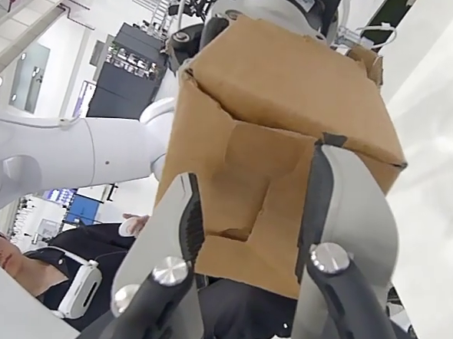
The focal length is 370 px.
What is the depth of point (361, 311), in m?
0.07
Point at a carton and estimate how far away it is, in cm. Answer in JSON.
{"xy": [265, 91], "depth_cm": 13.1}
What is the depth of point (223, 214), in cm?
15.1
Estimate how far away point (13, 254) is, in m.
1.04
